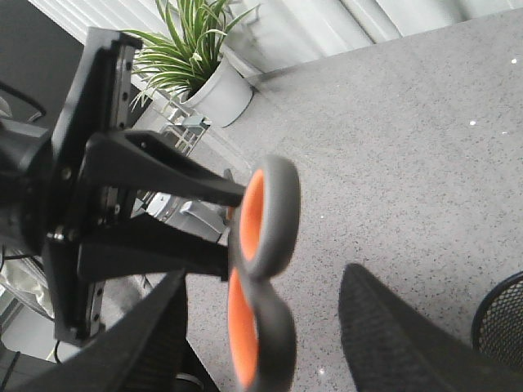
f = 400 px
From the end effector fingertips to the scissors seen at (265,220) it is 0.9 in.
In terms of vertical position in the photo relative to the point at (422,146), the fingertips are further down.
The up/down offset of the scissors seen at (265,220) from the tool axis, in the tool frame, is 0.8 in up.
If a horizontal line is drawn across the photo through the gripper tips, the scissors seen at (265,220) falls above it.
